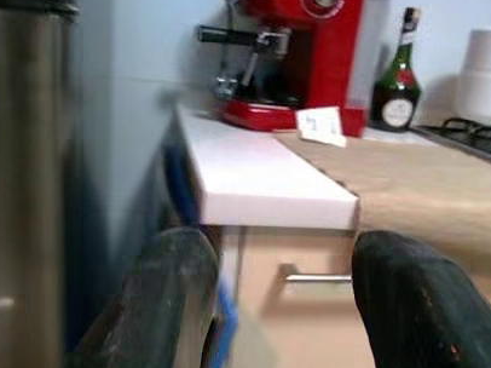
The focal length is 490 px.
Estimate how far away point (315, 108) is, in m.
0.820
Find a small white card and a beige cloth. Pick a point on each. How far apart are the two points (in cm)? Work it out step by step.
Small white card: at (322, 127), depth: about 82.1 cm
Beige cloth: at (444, 190), depth: about 56.5 cm
Difference across the image: about 14.7 cm
Depth difference = 82.1 - 56.5 = 25.6 cm
Total distance = sqrt(difference across the image^2 + depth difference^2) = sqrt(14.7^2 + 25.6^2) = 29.5 cm
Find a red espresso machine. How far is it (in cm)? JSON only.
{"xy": [299, 53], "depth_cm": 84.0}
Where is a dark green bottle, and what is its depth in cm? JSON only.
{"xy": [398, 78], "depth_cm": 93.9}
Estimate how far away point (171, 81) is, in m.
0.953
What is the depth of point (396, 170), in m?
0.639
